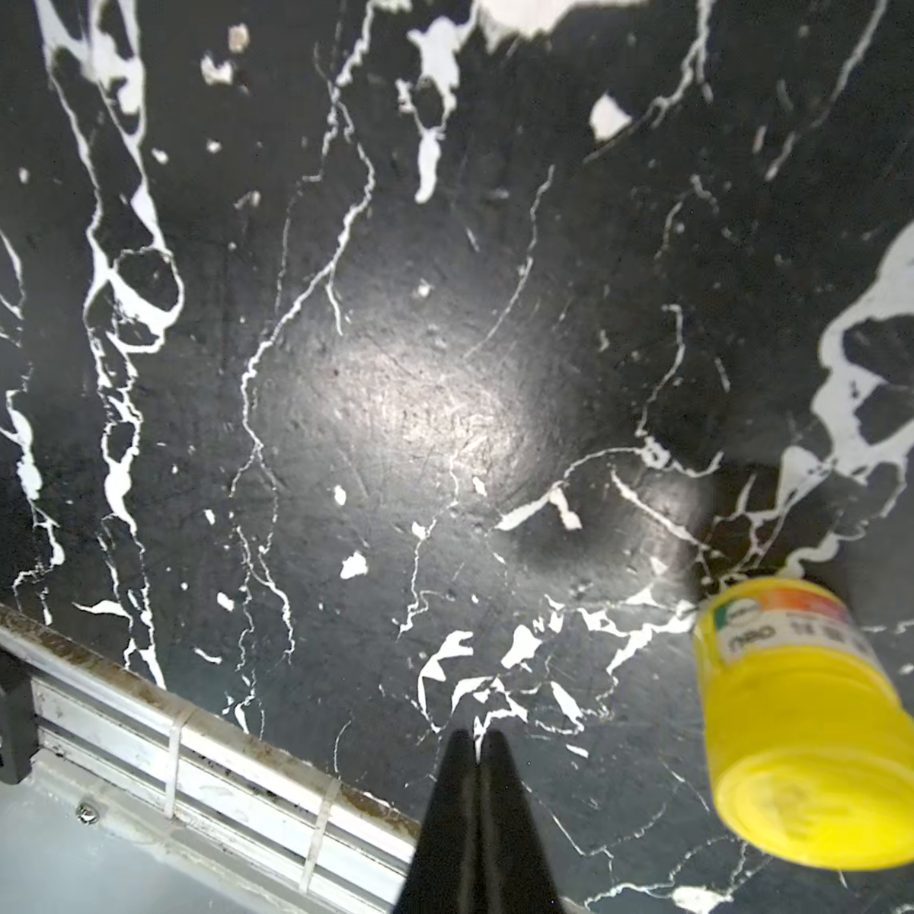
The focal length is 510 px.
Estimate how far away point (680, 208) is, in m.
0.09
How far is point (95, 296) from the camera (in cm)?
12.4
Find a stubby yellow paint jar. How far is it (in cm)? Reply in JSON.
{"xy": [822, 769], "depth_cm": 7.9}
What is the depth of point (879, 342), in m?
0.09
